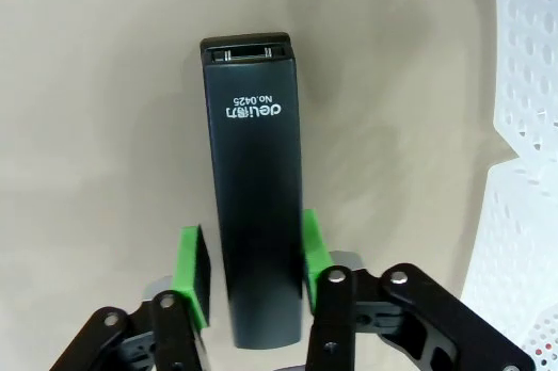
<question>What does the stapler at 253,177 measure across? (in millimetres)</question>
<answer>Measured across, the stapler at 253,177 comes to 29mm.</answer>
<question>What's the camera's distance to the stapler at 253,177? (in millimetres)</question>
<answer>The estimated depth of the stapler at 253,177 from the camera is 130mm.</answer>
